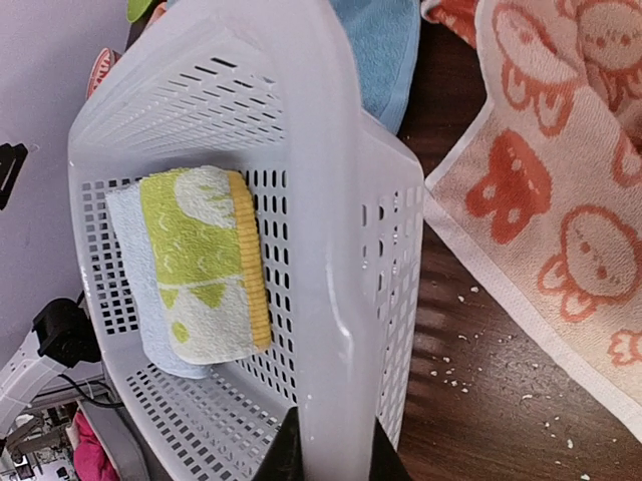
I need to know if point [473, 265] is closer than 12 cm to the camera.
No

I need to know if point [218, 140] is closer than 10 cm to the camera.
No

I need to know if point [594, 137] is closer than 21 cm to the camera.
Yes

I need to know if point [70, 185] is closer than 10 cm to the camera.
No

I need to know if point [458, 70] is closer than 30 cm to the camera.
Yes

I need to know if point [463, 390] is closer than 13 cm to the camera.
No

